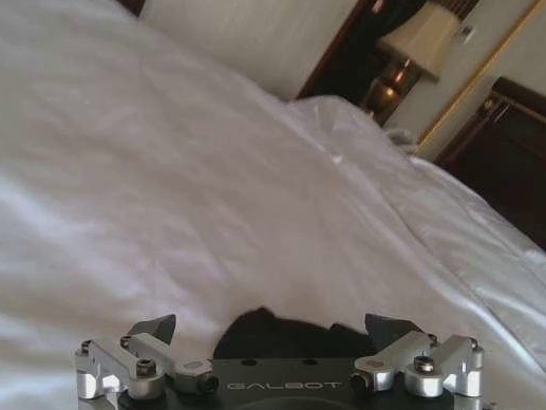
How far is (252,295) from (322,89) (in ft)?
11.10

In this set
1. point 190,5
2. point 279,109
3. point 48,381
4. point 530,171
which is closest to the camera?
point 48,381

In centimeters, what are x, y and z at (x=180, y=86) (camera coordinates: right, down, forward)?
(-21.1, -26.8, 94.5)

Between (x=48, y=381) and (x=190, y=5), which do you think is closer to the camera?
(x=48, y=381)

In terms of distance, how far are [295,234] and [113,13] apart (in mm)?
885

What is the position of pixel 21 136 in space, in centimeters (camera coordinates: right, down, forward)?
(-28.3, -7.7, 45.5)

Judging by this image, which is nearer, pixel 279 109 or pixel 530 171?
pixel 279 109

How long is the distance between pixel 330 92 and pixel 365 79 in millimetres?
306

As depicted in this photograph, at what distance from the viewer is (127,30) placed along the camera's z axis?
3.573ft

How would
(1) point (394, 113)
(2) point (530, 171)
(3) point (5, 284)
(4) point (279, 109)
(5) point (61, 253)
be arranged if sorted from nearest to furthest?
(3) point (5, 284) → (5) point (61, 253) → (4) point (279, 109) → (2) point (530, 171) → (1) point (394, 113)

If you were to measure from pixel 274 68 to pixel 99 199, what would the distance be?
335.7cm

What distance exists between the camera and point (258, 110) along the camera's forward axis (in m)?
1.22

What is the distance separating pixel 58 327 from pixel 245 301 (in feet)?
0.68

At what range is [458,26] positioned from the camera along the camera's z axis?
7.813 feet

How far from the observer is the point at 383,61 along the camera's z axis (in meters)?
3.50

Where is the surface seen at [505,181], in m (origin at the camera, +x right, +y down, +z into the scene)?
(1.090, -0.109, 2.022)

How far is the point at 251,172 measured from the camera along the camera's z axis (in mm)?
778

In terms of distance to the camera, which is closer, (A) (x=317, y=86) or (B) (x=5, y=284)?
(B) (x=5, y=284)

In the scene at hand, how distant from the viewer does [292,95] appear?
3773 millimetres

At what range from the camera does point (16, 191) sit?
0.38 meters

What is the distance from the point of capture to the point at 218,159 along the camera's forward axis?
73.3cm

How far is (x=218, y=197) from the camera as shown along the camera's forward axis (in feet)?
2.01
